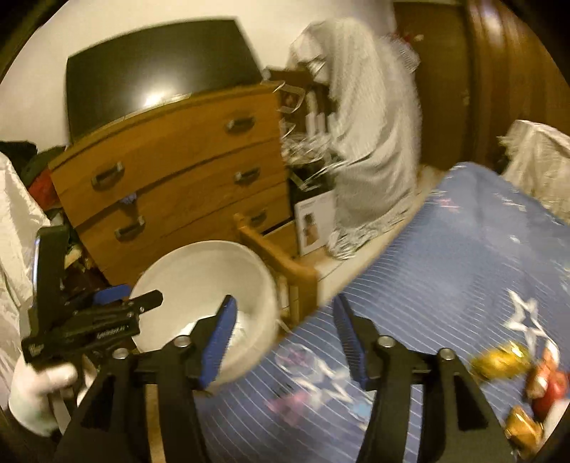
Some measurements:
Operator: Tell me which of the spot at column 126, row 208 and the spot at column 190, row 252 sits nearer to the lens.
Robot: Closer: the spot at column 190, row 252
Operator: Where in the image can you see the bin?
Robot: column 200, row 270
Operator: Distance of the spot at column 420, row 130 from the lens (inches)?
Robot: Its depth is about 66.5 in.
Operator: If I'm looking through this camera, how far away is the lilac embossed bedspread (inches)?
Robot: I can't see the lilac embossed bedspread here.
